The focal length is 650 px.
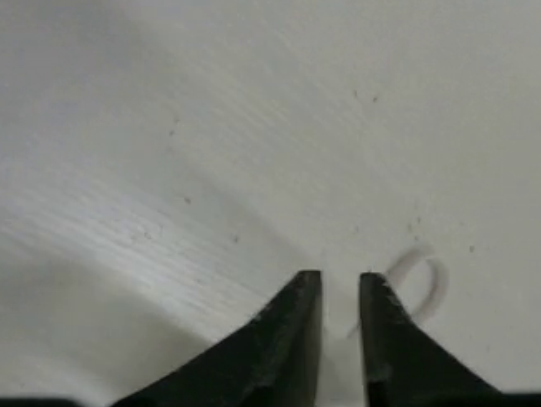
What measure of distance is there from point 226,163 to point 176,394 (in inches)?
6.30

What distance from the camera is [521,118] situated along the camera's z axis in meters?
0.333

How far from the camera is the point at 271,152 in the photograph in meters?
0.246

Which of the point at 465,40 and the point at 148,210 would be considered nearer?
the point at 148,210

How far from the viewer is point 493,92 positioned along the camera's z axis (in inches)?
12.62

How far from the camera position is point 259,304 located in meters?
0.242

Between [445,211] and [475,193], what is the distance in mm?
24

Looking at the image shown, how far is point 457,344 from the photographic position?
0.985ft

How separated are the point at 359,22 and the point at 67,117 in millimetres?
129

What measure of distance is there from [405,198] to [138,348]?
0.133 meters

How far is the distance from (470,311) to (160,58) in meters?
0.187

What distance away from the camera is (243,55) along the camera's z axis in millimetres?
241

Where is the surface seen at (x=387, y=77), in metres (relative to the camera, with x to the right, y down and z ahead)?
(0.051, -0.055, 0.280)

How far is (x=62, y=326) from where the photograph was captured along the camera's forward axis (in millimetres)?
204

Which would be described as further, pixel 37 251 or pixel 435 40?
pixel 435 40

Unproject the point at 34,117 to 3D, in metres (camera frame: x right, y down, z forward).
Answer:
(-0.069, -0.025, 0.202)

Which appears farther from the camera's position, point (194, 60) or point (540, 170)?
point (540, 170)

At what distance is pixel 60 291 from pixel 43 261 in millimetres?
10

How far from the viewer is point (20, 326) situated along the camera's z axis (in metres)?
0.198

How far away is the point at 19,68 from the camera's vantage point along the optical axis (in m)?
0.200

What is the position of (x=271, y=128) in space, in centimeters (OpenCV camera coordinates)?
(0.1, -2.8, 24.7)

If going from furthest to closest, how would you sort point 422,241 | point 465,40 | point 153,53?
1. point 465,40
2. point 422,241
3. point 153,53

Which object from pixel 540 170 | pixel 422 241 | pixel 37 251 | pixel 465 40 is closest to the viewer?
pixel 37 251
